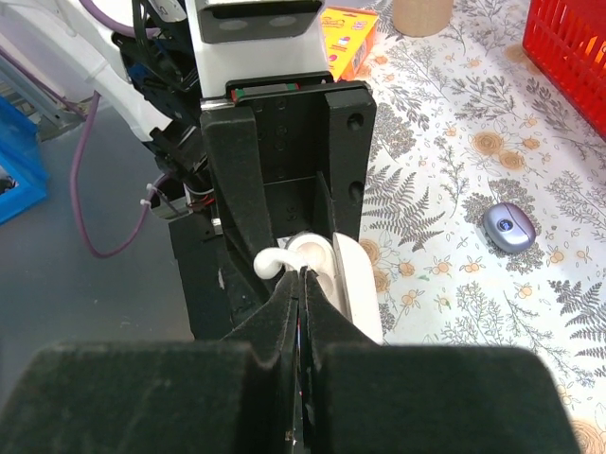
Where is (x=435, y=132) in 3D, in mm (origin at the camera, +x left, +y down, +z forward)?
(-192, -144, 542)

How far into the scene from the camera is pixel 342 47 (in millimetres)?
593

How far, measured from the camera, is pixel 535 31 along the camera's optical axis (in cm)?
52.8

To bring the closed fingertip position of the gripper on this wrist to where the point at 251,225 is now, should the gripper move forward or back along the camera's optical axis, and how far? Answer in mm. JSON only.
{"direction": "forward", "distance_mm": 20}

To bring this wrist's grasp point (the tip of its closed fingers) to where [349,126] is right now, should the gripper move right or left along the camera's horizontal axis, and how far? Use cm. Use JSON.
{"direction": "right", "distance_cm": 2.2}

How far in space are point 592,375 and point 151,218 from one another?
0.594m

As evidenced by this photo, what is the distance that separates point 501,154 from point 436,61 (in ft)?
0.659

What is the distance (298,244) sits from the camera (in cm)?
17.3

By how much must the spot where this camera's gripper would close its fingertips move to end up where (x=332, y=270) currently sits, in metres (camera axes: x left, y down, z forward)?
(-0.015, -0.001, 0.023)

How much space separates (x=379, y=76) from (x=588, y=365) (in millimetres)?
487

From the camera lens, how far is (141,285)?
52.8 centimetres

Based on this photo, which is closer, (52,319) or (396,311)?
(396,311)

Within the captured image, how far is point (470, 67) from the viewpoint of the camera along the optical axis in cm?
58.1

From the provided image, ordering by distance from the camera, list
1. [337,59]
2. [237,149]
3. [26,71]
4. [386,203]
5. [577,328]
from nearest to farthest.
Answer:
[237,149]
[577,328]
[386,203]
[337,59]
[26,71]

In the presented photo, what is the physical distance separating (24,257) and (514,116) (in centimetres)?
78.3

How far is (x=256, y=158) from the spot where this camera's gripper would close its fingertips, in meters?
0.054

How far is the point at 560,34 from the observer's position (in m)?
0.488

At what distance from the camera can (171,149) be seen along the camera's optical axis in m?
0.443

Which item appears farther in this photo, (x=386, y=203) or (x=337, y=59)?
(x=337, y=59)

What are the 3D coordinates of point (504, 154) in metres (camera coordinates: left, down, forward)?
(-0.275, -0.105, 0.505)

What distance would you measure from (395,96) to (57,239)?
0.588 meters

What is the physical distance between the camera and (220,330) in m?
0.476

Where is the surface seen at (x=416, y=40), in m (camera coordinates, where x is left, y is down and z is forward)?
(-0.192, -0.326, 0.629)

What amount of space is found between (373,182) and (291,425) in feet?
1.574

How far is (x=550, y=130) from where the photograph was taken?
50.7 centimetres

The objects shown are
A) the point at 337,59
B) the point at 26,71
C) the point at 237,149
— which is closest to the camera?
the point at 237,149
